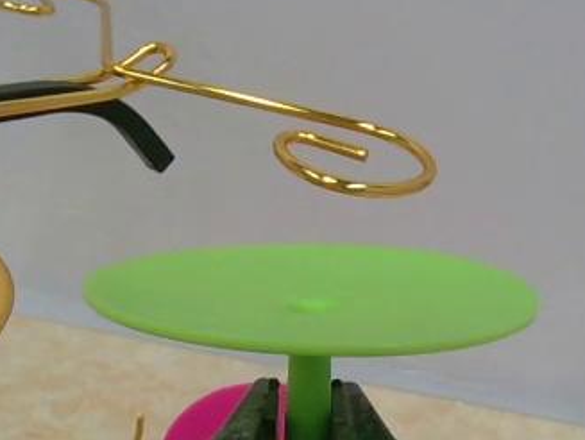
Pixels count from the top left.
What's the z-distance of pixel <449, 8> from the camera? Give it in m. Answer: 0.453 m
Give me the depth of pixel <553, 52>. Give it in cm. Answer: 44.9 cm
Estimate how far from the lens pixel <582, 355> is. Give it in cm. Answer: 52.8 cm
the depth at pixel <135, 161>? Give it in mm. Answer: 549 mm
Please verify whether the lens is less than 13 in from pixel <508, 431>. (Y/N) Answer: N
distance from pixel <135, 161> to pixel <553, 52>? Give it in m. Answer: 0.308 m
